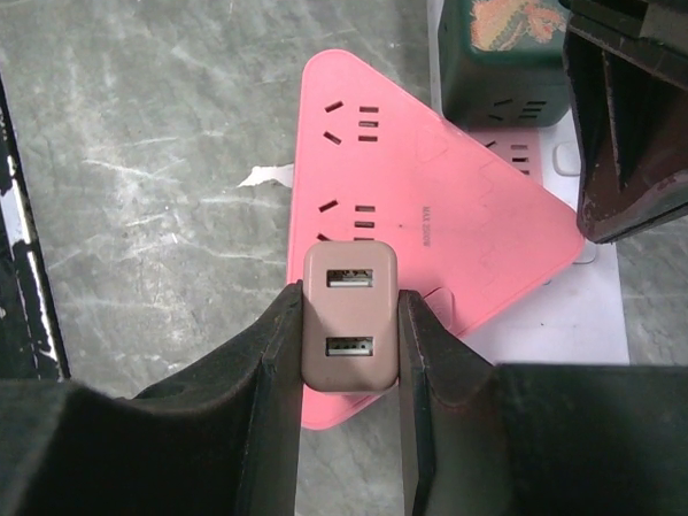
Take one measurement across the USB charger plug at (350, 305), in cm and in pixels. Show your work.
Actual span: about 3.9 cm
Endpoints: (350, 241), (350, 392)
Apparent span = 392 - 241 = 151 px
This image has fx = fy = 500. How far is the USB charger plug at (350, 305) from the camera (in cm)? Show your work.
Depth = focal length * actual span / apparent span = 500 * 3.9 / 151 = 12.9 cm
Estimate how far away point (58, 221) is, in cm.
24.9
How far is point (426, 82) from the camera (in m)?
0.274
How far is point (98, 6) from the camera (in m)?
0.276
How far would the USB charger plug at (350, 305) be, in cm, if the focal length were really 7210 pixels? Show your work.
Depth = focal length * actual span / apparent span = 7210 * 3.9 / 151 = 186.2 cm
